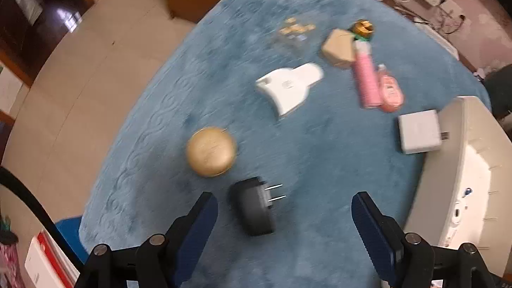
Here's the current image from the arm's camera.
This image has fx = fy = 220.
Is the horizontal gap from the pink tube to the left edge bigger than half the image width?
yes
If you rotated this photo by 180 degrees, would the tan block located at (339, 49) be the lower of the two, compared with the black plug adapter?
yes
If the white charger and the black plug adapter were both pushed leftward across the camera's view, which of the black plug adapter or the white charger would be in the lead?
the black plug adapter
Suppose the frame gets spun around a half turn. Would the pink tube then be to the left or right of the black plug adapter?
left
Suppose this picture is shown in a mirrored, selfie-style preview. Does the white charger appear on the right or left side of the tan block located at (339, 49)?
left
